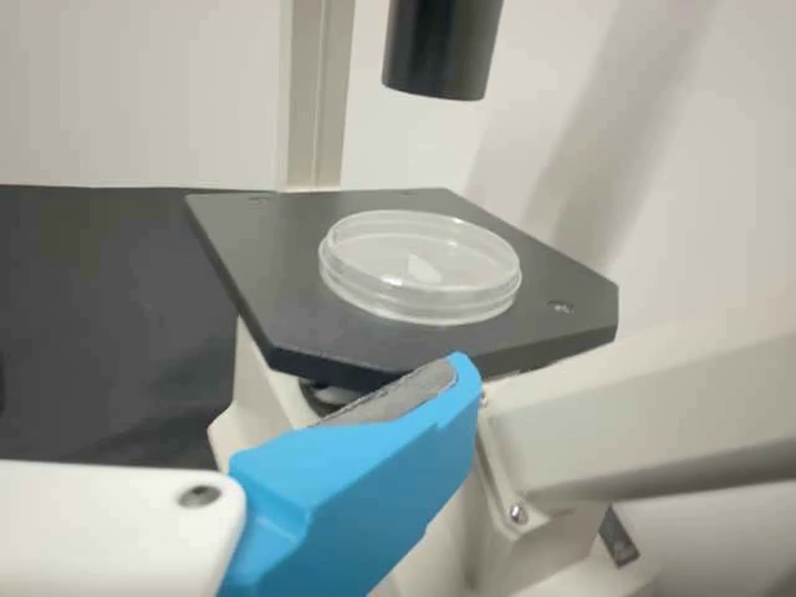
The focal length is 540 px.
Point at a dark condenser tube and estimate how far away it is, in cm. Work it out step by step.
Location: (442, 51)
Endpoints: (387, 41), (493, 52)
Apparent size = sqrt((493 - 387)^2 + (52 - 41)^2) = 107 px
True size ≈ 4.4 cm
Distance from the camera = focal length * true size / apparent size = 540 * 4.4 / 107 = 22.2 cm
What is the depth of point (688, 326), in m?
0.132
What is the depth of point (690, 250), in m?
0.361
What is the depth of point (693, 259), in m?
0.361
